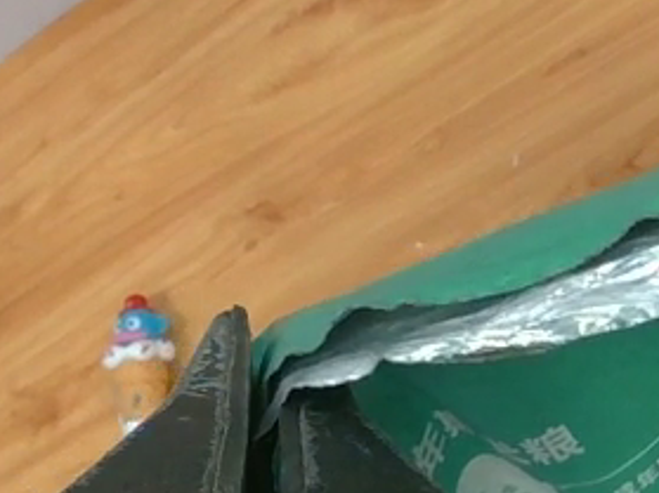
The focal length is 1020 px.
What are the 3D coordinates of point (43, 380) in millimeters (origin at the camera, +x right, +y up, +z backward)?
(-176, -83, -619)

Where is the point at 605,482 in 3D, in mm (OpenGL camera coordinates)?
(46, -40, -176)

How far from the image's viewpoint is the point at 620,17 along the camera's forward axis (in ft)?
1.71

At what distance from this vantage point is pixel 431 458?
16.3cm

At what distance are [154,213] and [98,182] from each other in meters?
0.06

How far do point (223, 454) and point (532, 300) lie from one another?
0.03 meters

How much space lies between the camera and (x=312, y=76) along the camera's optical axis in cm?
59.9

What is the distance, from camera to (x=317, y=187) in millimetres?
571

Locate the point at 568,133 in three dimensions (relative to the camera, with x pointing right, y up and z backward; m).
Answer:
(0.117, 0.056, -0.512)

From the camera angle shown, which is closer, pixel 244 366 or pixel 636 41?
pixel 244 366

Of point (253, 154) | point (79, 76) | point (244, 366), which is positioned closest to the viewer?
point (244, 366)

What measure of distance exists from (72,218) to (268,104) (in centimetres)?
15.2

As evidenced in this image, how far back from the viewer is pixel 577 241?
0.10 m

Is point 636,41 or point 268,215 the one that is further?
point 268,215

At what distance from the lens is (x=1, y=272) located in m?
0.67

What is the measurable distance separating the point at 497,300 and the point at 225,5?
0.58m

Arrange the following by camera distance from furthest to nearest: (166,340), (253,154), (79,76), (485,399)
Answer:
1. (79,76)
2. (253,154)
3. (166,340)
4. (485,399)

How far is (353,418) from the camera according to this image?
0.11 metres

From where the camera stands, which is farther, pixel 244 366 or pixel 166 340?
pixel 166 340

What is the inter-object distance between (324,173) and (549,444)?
411mm

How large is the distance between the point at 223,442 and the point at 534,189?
0.43 m

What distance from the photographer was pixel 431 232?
530 mm

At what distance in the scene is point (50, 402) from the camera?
24.05 inches
